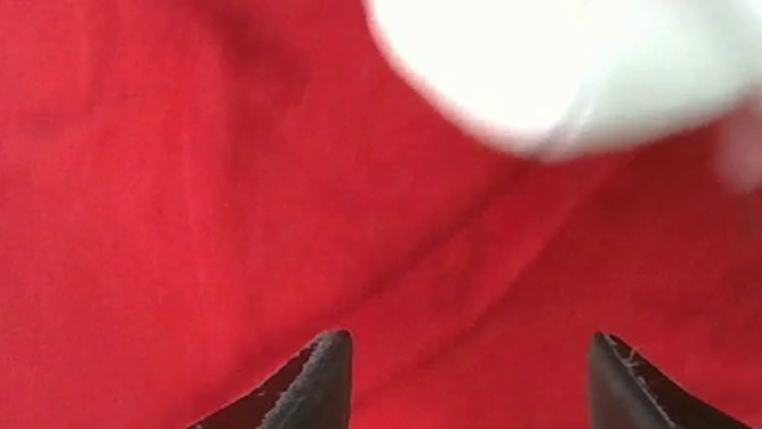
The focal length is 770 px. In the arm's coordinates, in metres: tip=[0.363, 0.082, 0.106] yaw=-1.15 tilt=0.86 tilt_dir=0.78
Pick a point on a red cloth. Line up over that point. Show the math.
Red cloth: at (142, 162)
Spot straight below the gripper: (584, 294)
Gap right in the picture: about -0.166 m
Gap up in the picture: about 0.043 m
Picture right, in the arm's axes = (cos(yaw), sin(yaw)) = (cos(-1.15), sin(-1.15)) = (0.408, -0.913)
Picture up, in the arm's axes = (-sin(yaw), cos(yaw)) = (0.913, 0.408)
Move = gap right * picture right + gap up * picture up = -0.166 * (0.408, -0.913) + 0.043 * (0.913, 0.408) = (-0.028, 0.169) m
Goal = tip + move = (0.363, 0.082) + (-0.028, 0.169) = (0.335, 0.251) m
Distance to move = sqrt((-0.028)^2 + 0.169^2) = 0.171 m
Lined up before the move (within 0.02 m)? 0.171 >= 0.02, so no
